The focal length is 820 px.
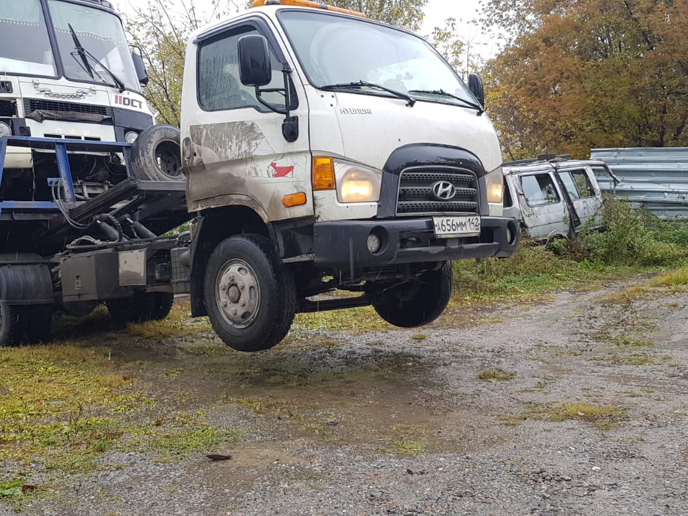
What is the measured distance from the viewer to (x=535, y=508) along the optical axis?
10.4ft

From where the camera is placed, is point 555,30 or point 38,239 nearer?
point 38,239

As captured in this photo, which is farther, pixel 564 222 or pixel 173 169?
pixel 564 222

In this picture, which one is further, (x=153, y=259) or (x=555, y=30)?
(x=555, y=30)

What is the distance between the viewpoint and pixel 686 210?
58.2ft

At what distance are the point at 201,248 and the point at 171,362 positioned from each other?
145 centimetres

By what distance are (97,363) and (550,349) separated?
3.93 metres

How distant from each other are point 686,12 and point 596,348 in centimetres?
1313

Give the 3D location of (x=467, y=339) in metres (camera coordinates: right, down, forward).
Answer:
(1.19, 0.78, 8.07)

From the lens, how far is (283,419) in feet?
15.6

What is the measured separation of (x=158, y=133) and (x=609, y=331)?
15.4ft

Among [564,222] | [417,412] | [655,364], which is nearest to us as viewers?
[417,412]

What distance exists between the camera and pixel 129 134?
8.32 m

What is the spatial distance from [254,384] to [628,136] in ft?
55.2

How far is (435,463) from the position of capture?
3773 mm

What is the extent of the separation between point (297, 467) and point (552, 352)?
12.7 feet

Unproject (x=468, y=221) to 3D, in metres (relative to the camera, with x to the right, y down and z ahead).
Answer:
(0.84, -0.25, 5.68)

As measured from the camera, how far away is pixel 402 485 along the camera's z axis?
347 centimetres

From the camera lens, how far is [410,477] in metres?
3.57

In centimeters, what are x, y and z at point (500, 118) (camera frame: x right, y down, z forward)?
(487, -436, 2626)

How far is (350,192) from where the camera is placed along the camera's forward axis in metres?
5.21

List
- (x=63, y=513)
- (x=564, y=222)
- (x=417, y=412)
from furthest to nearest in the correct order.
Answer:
1. (x=564, y=222)
2. (x=417, y=412)
3. (x=63, y=513)

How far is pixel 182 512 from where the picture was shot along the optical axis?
3.19m
